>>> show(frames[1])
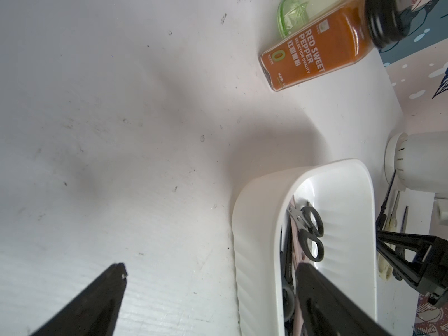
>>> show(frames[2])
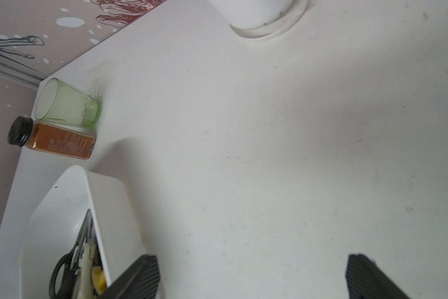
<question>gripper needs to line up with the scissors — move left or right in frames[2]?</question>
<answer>Left</answer>
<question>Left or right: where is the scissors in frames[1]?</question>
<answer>Right</answer>
